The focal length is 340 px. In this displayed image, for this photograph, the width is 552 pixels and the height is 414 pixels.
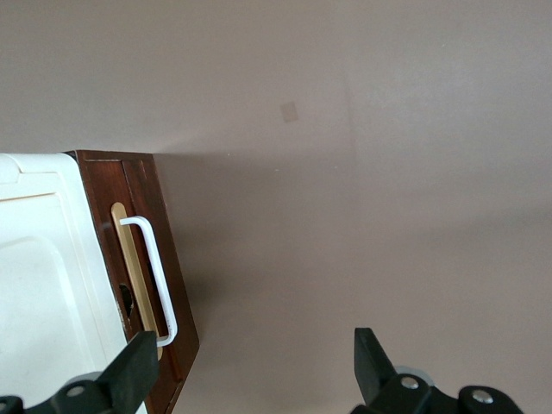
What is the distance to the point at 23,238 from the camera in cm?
26.3

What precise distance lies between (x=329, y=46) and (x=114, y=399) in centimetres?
53.1

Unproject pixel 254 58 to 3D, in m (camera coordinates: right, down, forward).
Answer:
(-0.038, -0.238, 0.517)

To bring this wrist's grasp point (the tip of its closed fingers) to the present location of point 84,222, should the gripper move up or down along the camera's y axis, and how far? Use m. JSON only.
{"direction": "up", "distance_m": 0.041}

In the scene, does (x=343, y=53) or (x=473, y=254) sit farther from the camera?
(x=473, y=254)

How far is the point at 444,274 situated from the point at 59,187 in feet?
1.879

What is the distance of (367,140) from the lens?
0.537m

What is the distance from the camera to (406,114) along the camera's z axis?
1.739 feet

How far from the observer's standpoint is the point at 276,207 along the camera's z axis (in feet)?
1.823

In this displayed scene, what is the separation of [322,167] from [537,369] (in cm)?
53.6

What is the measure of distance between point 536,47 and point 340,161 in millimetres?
342

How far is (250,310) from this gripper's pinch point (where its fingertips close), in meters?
0.440

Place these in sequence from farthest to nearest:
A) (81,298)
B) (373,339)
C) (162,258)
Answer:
(162,258) → (81,298) → (373,339)

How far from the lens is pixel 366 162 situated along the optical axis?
543 millimetres

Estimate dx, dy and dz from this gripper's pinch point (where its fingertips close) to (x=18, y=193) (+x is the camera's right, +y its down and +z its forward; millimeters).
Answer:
(-195, -67, 102)

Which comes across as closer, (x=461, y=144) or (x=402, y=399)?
(x=402, y=399)

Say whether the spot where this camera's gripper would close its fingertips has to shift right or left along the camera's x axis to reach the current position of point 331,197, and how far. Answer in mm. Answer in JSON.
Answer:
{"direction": "right", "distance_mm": 100}

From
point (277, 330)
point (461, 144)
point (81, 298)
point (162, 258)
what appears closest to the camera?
point (81, 298)

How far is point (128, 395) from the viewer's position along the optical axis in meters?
0.117

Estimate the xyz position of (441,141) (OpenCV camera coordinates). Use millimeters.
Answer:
(262, -114, 537)

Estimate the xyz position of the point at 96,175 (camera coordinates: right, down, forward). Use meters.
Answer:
(-0.205, -0.041, 0.374)

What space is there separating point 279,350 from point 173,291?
222mm

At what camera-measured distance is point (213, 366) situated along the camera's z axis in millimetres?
604

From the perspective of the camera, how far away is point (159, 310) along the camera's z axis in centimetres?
43.2

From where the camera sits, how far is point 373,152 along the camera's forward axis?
0.540m

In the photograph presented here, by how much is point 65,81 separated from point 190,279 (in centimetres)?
37.6

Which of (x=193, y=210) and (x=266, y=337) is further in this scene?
(x=266, y=337)
